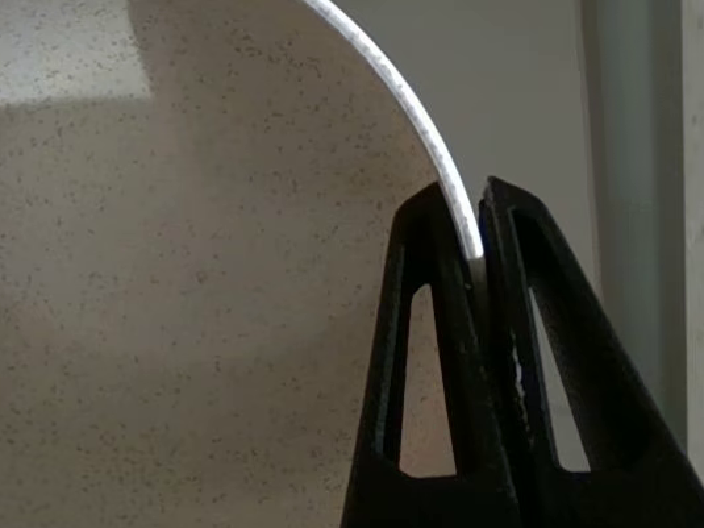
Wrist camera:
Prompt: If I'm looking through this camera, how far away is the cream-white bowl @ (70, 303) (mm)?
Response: 186

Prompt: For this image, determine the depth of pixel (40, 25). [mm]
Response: 159

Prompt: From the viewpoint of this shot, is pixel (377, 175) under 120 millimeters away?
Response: No

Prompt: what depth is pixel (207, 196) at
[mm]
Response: 177

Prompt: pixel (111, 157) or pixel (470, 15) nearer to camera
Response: pixel (111, 157)

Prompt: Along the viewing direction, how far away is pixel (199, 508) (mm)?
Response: 175

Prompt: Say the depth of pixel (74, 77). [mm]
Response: 168

